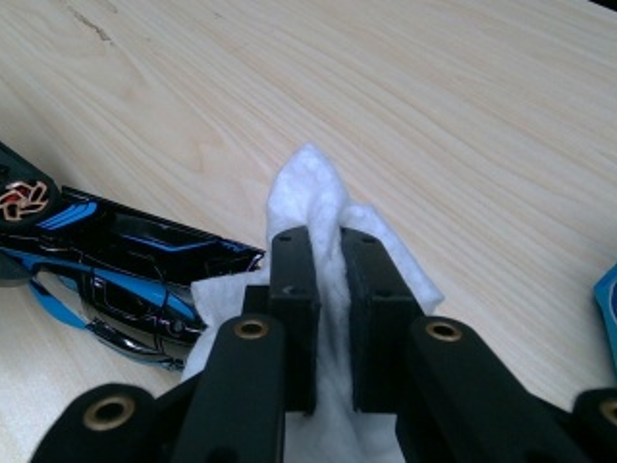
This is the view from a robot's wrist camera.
Distance from camera to the car @ (134, 251): does it exceed 80 millimeters?
Yes.
Based on this photo, what's the distance between the car @ (134, 251) and the white wipe @ (311, 190) (mm)? Answer in a sentence.
The vector from the car @ (134, 251) to the white wipe @ (311, 190) has a length of 58 millimeters.
What's the distance from my viewpoint to the white wipe @ (311, 190) (mm)? Answer in a sentence.
The image puts the white wipe @ (311, 190) at a depth of 121 millimeters.
